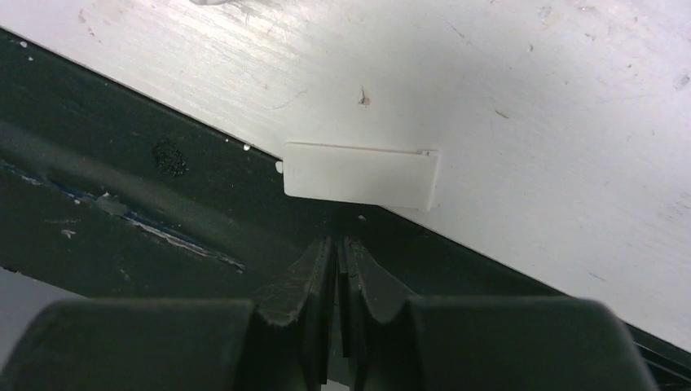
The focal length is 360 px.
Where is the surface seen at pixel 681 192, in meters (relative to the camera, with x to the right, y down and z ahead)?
(0.134, -0.001, 0.138)

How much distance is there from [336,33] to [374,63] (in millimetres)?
16

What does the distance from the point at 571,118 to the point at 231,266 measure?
16.1 cm

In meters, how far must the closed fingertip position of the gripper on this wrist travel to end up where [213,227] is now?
0.06

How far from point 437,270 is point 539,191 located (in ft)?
0.19

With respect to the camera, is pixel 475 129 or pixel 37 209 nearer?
pixel 475 129

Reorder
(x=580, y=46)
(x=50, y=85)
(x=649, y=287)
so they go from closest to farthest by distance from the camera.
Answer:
(x=580, y=46)
(x=50, y=85)
(x=649, y=287)

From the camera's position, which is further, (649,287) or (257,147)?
(649,287)

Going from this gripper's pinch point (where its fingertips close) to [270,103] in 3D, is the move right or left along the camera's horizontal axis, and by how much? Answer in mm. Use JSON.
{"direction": "left", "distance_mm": 24}

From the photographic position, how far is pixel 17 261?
0.19 m

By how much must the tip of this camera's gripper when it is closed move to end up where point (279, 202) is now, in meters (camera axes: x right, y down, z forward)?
(-0.025, -0.015, 0.006)

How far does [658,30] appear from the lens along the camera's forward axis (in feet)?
0.36

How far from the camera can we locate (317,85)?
0.420 ft

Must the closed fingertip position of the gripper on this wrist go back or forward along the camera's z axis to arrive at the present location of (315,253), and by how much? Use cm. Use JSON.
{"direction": "back", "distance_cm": 3.0}

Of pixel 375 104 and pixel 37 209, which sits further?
pixel 37 209

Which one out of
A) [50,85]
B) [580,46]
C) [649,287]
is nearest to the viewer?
[580,46]

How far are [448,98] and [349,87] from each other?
0.04 meters

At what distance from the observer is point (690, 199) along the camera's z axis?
139 millimetres

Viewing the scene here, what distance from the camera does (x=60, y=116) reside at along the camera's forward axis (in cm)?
14.2

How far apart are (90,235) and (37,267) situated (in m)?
0.05

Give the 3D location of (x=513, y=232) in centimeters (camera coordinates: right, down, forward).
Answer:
(7.5, 1.7, 15.5)

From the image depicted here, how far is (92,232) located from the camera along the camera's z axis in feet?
0.56

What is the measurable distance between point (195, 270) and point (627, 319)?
0.22m

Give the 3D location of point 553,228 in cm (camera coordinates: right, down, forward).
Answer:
(9.1, 1.4, 15.2)

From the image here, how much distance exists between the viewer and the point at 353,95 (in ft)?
0.42

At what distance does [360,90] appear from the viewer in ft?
0.42

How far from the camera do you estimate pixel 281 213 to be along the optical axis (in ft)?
0.52
